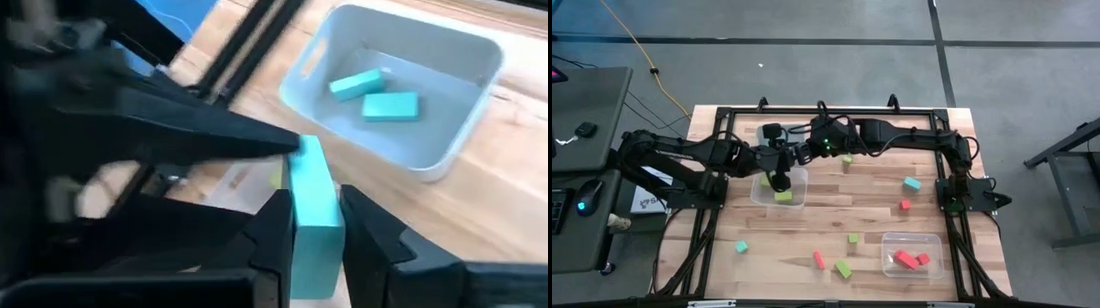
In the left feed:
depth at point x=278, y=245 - 68 mm
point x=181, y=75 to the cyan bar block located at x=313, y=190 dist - 557 mm
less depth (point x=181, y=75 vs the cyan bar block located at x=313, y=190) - the cyan bar block located at x=313, y=190
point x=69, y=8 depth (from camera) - 129 mm
